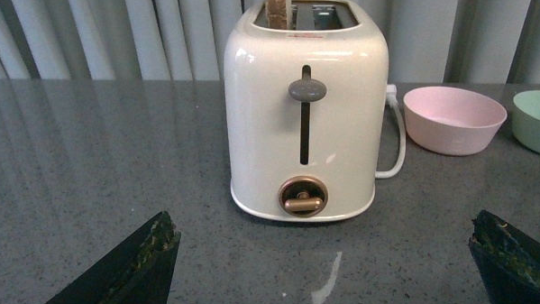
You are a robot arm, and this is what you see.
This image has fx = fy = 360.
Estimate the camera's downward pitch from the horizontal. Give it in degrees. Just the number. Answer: 32
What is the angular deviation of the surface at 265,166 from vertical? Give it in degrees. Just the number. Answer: 1
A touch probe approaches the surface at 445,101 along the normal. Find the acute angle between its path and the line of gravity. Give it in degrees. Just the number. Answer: 72
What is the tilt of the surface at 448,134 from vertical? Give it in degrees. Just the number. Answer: 13
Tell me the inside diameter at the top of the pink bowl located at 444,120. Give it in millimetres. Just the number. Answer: 109
